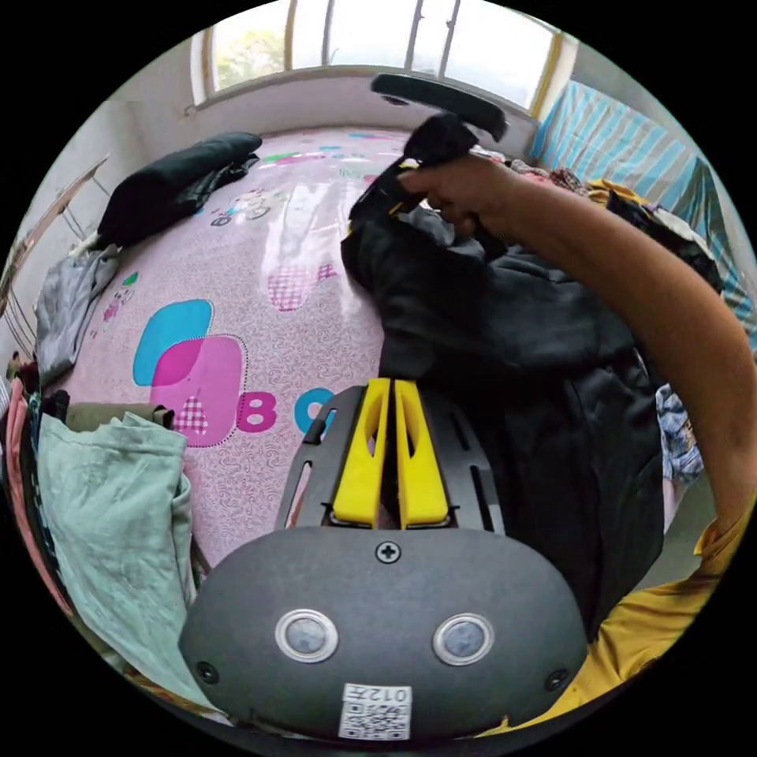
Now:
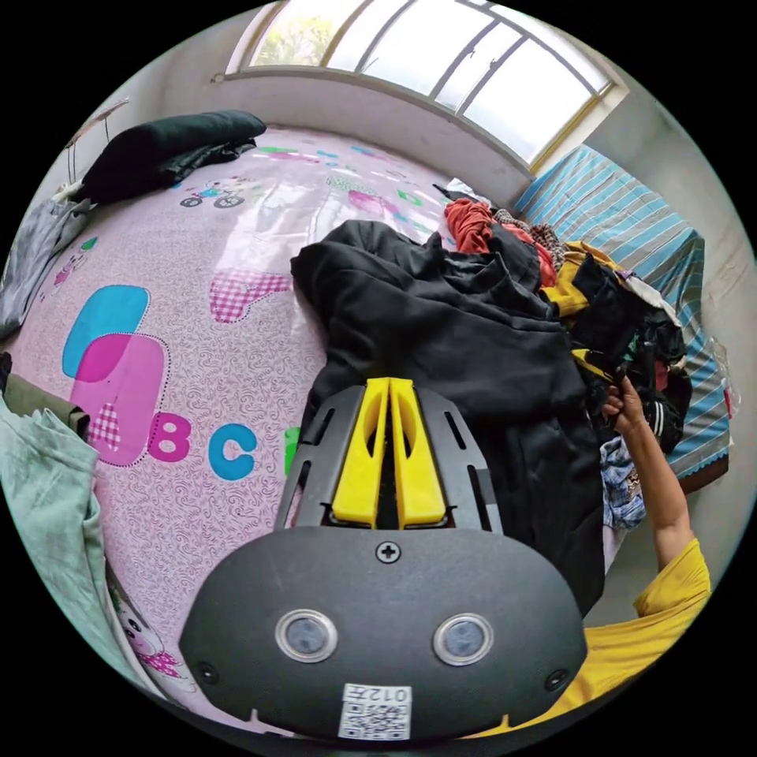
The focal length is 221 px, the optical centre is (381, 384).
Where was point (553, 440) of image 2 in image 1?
[607, 383]
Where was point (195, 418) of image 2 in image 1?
[279, 391]
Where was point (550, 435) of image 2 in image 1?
[604, 378]
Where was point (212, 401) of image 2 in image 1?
[292, 375]
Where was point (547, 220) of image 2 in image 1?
[564, 162]
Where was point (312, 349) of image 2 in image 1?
[371, 318]
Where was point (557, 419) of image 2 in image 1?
[609, 365]
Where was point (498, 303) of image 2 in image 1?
[533, 257]
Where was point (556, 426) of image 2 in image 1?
[609, 370]
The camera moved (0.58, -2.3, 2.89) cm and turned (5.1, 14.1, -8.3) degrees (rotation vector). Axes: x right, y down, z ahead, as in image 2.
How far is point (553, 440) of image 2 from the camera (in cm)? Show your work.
Match in image 1: (607, 383)
Lens distortion: too large to triangulate
Depth: about 29.8 cm
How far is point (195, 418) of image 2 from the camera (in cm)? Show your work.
Match in image 1: (279, 391)
Lens distortion: too large to triangulate
Depth: about 14.8 cm
